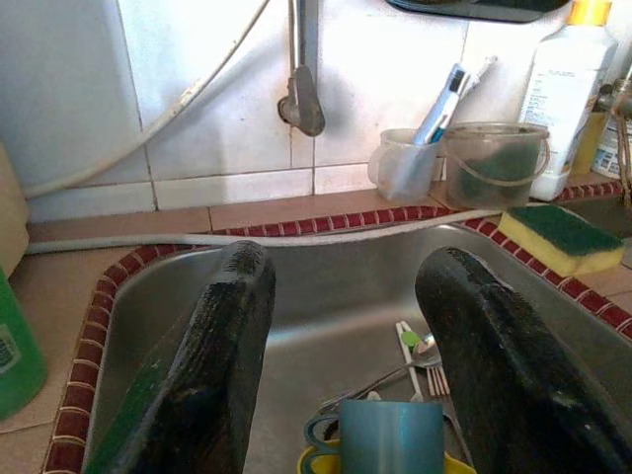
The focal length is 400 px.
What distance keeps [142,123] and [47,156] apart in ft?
0.314

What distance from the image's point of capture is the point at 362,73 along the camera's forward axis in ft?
1.499

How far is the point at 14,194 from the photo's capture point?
34.5cm

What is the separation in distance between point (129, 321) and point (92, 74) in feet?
0.763

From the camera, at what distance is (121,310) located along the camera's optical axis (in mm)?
329

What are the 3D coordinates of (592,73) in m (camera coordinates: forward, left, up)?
(0.441, -0.301, 0.178)

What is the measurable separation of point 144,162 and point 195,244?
108mm

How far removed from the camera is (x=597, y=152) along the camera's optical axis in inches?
23.97

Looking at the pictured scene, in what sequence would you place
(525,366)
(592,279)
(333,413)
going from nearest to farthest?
(525,366), (333,413), (592,279)

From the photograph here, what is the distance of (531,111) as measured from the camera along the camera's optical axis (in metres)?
0.489

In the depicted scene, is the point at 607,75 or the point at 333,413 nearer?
the point at 333,413

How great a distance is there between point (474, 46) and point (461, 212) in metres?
0.206

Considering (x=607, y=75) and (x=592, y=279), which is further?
(x=607, y=75)

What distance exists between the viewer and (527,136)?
0.445 metres

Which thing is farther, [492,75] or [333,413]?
[492,75]

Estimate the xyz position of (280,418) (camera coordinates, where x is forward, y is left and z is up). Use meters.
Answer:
(0.404, 0.041, -0.188)

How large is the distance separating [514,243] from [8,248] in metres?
0.459

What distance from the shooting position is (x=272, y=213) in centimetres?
46.3

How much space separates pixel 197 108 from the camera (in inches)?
16.37

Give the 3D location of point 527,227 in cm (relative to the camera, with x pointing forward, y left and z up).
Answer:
(40.2, -20.9, 0.6)

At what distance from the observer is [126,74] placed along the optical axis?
0.381 m

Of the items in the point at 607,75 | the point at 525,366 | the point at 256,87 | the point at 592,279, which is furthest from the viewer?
the point at 607,75

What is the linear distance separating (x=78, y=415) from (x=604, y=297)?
0.407 m
